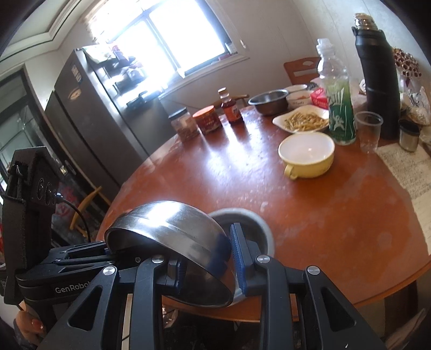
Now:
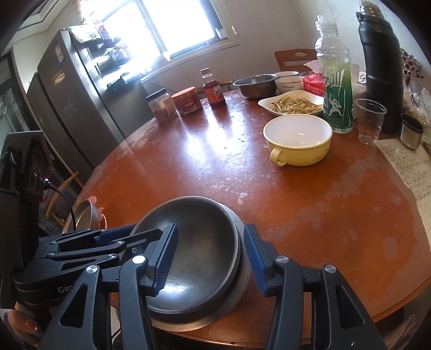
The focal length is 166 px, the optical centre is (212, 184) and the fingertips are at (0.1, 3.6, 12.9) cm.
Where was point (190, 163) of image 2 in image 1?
[217, 179]
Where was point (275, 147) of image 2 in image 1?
[288, 164]
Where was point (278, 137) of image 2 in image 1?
[290, 154]
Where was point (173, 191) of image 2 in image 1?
[204, 205]
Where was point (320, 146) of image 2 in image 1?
[325, 160]
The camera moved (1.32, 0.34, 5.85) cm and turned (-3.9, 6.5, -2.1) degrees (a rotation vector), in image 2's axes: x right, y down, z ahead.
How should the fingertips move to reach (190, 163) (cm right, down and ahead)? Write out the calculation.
Match in image 1: (217, 179)
Lens distortion: small
Without the rotation = (217, 179) rotated by (3.9, -6.5, 2.1) degrees = (199, 167)
Shift in x = 199 - 190 = 9 px, too small to triangulate
Estimated depth ≈ 34.3 cm
Right of the camera = (x - centre x) × depth / focal length = (190 - 212) × 34.3 / 166 = -4.5 cm
Down from the camera = (y - centre y) × depth / focal length = (163 - 184) × 34.3 / 166 = -4.3 cm
Offset = (right, down, depth) - fingertips = (-4.5, -4.3, 34.3) - (0.1, 3.6, 12.9) = (-4.6, -7.9, 21.4) cm
Is that point where the fingertips would close? no
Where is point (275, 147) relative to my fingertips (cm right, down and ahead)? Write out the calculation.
Match in image 1: (288, 164)
Lens distortion: small
Without the rotation = (288, 164) rotated by (3.9, -6.5, 2.1) degrees = (268, 156)
Shift in y = 156 - 147 = 9 px, too small to triangulate
Estimated depth ≈ 21.8 cm
Right of the camera ≈ 8.8 cm
Down from the camera ≈ -5.1 cm
Offset = (right, down, depth) - fingertips = (8.8, -5.1, 21.8) - (0.1, 3.6, 12.9) = (8.7, -8.7, 8.9) cm
Is that point where the fingertips would close? no
